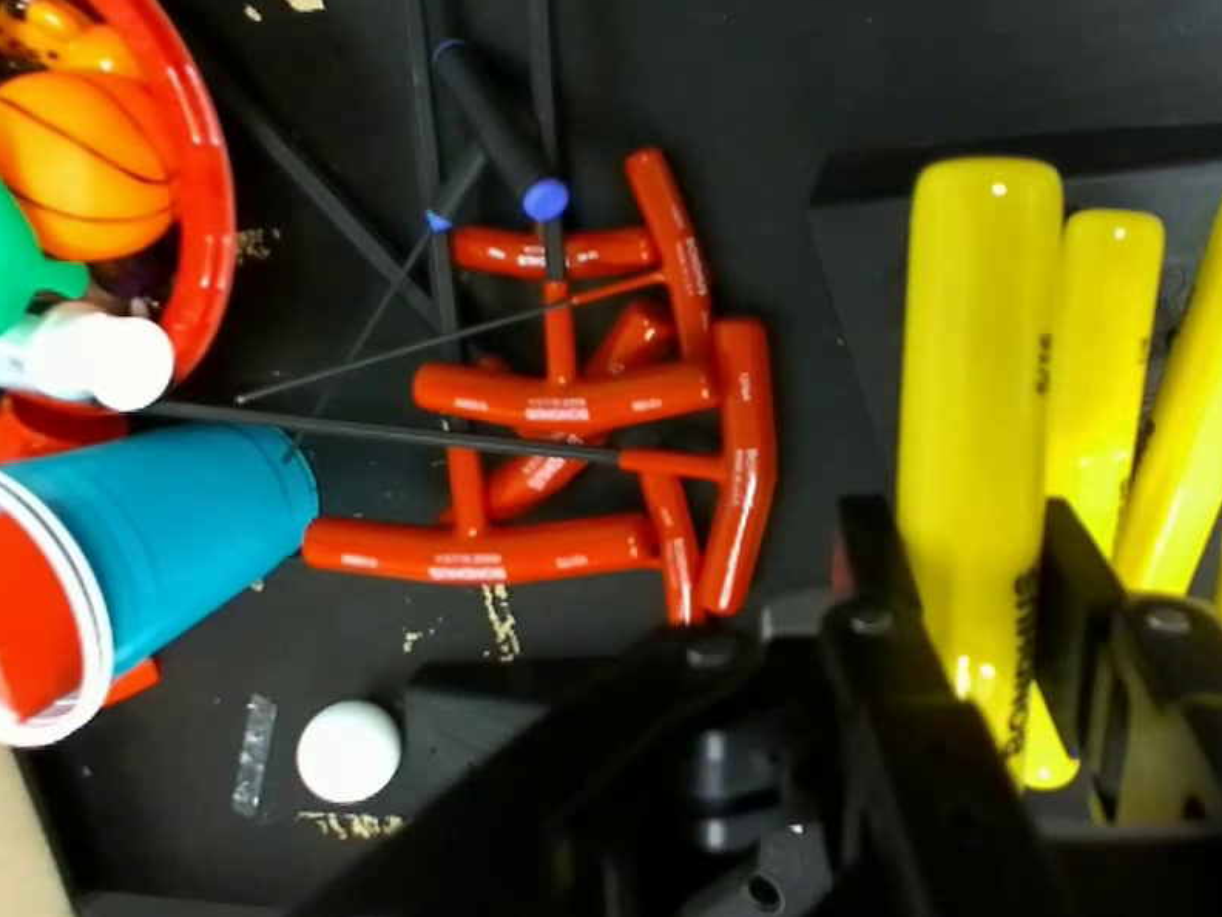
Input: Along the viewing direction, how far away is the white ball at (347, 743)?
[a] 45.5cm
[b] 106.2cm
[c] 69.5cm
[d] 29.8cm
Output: a
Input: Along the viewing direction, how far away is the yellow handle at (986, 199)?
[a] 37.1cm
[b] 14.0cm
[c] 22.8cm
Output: b
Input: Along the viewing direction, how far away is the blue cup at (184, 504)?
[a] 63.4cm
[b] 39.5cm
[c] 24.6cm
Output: b
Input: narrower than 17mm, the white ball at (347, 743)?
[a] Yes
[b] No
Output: b
